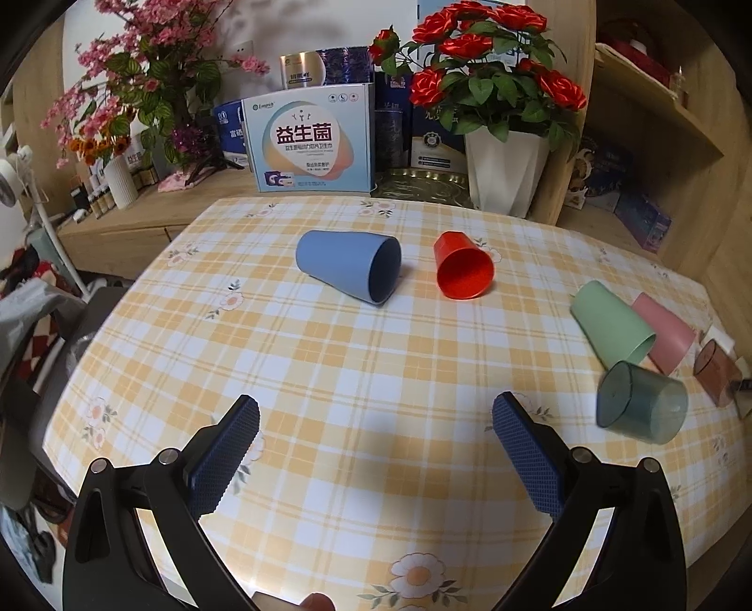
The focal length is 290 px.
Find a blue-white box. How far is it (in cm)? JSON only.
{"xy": [309, 137], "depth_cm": 50.3}
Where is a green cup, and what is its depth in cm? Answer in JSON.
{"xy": [617, 333], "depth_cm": 22.1}
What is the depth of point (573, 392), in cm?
23.5
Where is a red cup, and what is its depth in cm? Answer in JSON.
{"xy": [463, 266], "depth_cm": 33.6}
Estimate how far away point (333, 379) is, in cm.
25.5
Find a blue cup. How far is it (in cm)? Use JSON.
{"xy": [358, 263], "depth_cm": 27.2}
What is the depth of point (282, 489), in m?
0.185
